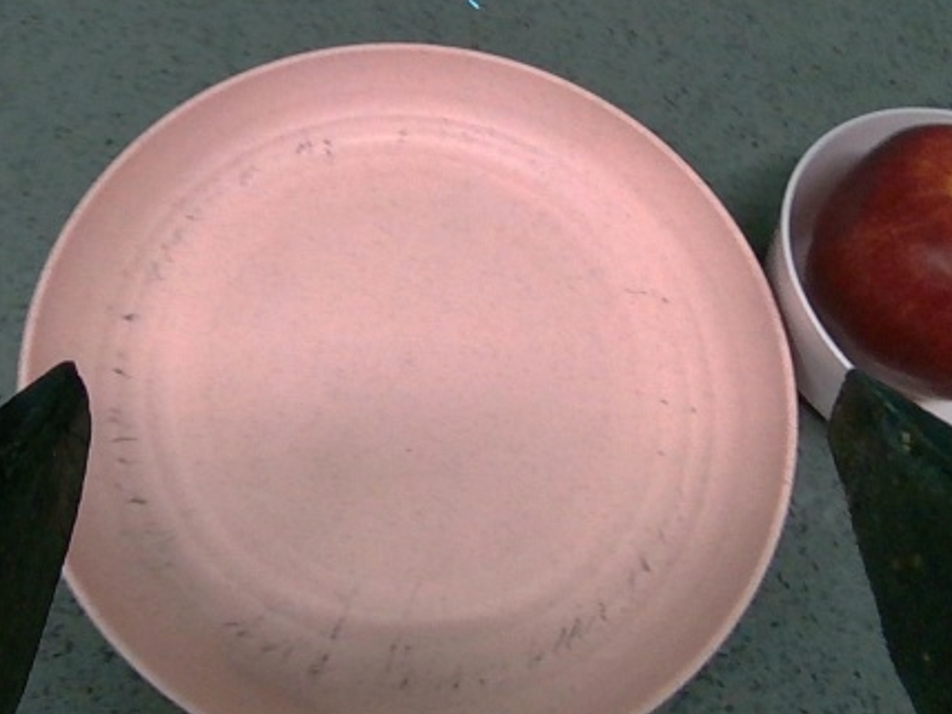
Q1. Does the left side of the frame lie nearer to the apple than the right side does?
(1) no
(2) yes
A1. 1

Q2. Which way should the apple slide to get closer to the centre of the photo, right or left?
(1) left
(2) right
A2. 1

